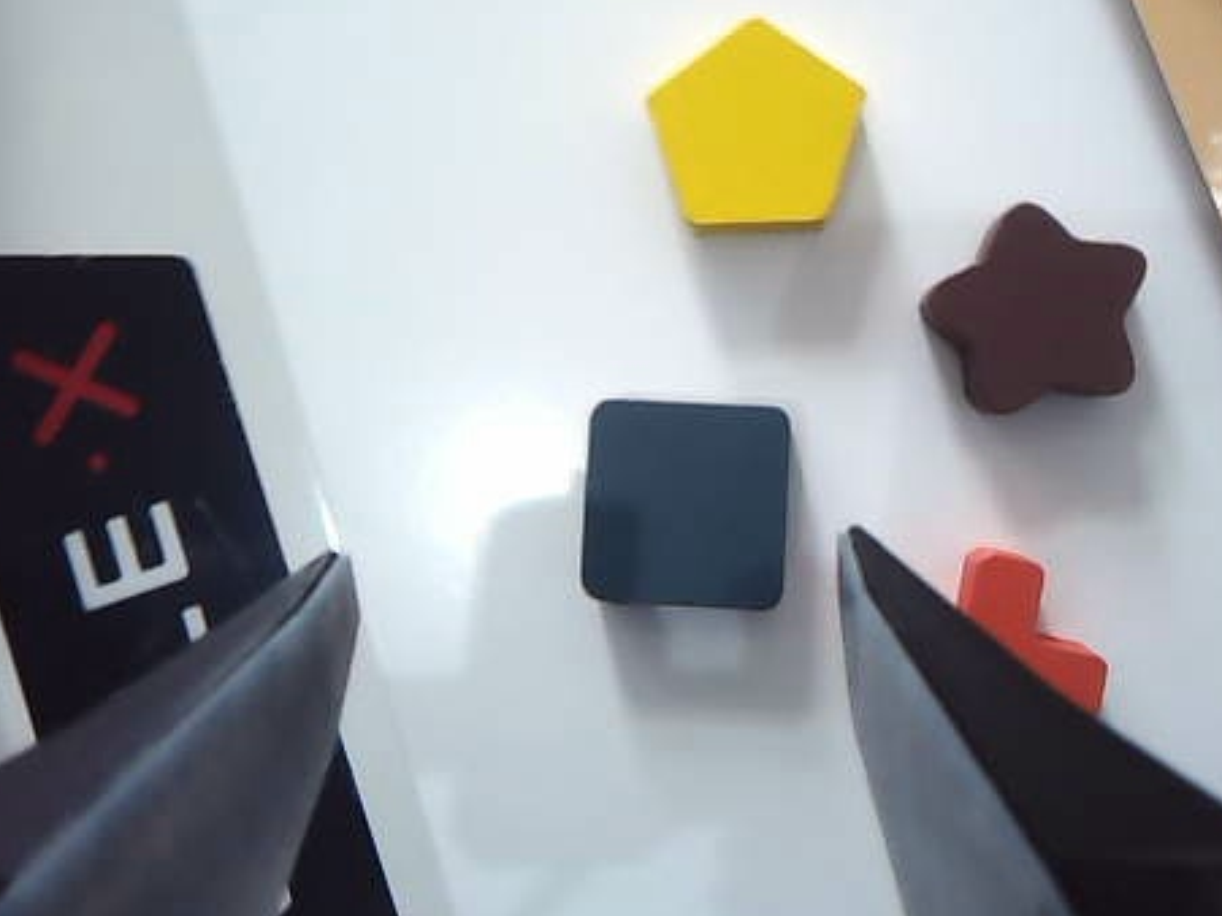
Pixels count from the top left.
the yellow pentagon seen at x=754, y=117 physical width: 1.3 inches.
the slate-blue square wooden cube seen at x=689, y=481 width, estimated: 1.3 inches.
the yellow pentagon seen at x=754, y=117 distance from viewpoint: 7.8 inches.
